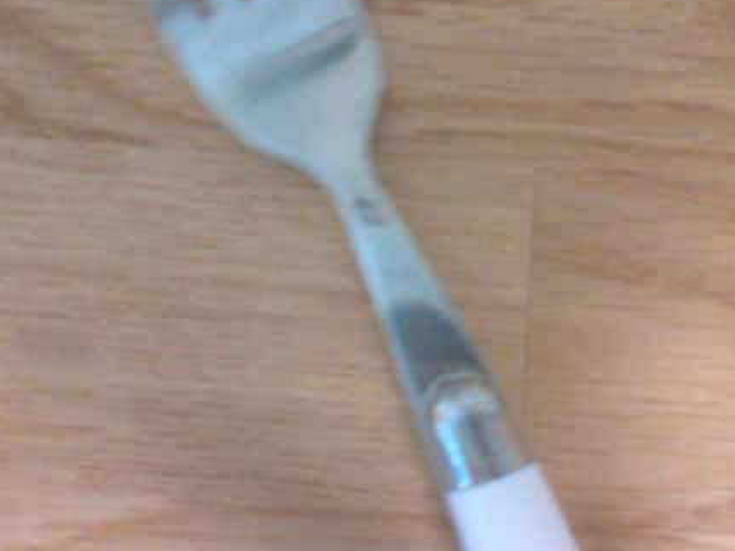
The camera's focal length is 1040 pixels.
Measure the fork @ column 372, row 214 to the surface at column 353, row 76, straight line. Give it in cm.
2.0cm.

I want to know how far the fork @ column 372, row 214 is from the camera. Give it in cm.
15.2cm.

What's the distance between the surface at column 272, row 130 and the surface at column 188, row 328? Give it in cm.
3.2cm.

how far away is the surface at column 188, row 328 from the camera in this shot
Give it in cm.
15.5cm.

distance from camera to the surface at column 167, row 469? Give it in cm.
15.4cm.

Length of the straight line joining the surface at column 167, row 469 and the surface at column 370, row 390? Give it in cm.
3.2cm.

